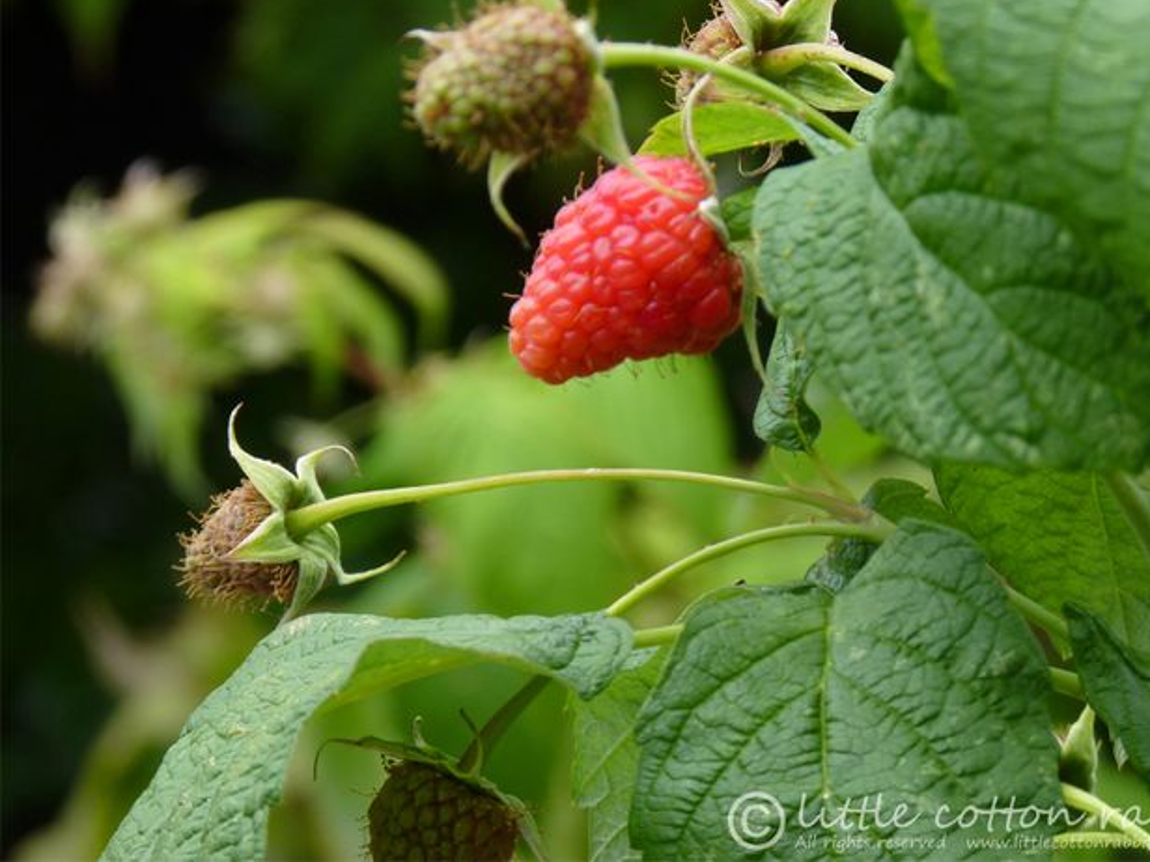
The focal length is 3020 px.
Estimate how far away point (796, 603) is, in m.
0.269
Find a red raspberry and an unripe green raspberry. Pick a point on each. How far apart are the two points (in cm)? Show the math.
Red raspberry: pixel (626, 278), depth ≈ 28.1 cm
Unripe green raspberry: pixel (504, 84), depth ≈ 25.8 cm
Offset in the image plane ≈ 1.9 cm
Depth offset = 28.1 - 25.8 = 2.3 cm
Straight-line distance = sqrt(offset in the image plane^2 + depth offset^2) = sqrt(1.9^2 + 2.3^2) = 3.0 cm
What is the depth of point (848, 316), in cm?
25.0
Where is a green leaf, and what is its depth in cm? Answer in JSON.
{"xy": [975, 310], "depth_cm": 24.6}
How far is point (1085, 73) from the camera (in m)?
0.237
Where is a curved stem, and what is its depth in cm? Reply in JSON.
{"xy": [555, 474], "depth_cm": 28.1}
